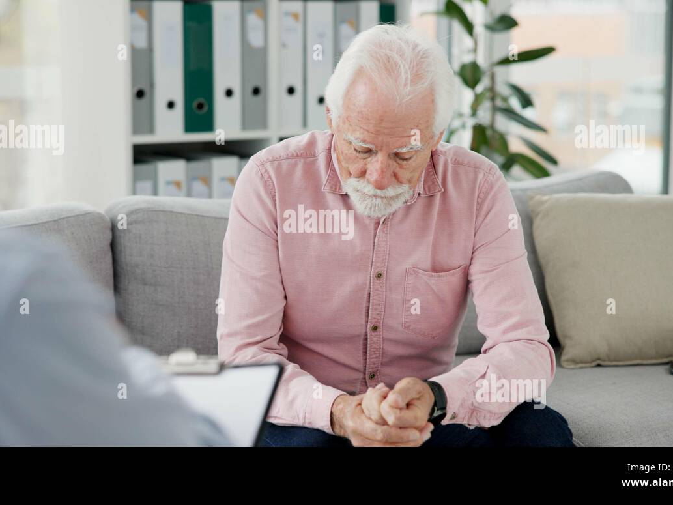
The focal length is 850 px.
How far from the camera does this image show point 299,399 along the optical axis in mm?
1355

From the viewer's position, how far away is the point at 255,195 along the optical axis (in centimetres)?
151

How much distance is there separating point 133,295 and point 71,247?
16 centimetres

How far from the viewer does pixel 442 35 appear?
3.40 metres

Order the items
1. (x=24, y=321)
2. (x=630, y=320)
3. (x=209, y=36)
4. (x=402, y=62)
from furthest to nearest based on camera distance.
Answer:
(x=209, y=36)
(x=630, y=320)
(x=402, y=62)
(x=24, y=321)

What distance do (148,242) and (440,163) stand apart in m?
0.63

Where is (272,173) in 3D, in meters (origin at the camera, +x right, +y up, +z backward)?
(-0.12, 0.14, -1.52)

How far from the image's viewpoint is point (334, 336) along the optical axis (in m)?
1.52

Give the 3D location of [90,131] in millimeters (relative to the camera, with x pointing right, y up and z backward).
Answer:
(-750, 367, -2557)

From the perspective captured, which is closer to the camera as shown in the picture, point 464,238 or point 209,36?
point 464,238

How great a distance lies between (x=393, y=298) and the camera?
151 cm

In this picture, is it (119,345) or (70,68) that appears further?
(70,68)

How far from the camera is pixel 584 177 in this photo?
2270 mm

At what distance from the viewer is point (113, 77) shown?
247 cm

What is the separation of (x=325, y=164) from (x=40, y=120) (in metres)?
1.53

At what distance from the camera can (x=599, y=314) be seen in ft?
6.33

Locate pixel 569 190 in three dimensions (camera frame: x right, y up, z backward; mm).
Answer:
(599, 159, -2191)

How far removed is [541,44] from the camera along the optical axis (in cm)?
345

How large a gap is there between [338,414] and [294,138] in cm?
56

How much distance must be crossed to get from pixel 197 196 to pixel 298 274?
120 cm

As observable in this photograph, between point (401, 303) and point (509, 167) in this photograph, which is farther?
point (509, 167)

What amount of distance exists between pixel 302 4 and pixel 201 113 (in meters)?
0.48

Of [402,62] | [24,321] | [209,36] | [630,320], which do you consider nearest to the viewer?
[24,321]
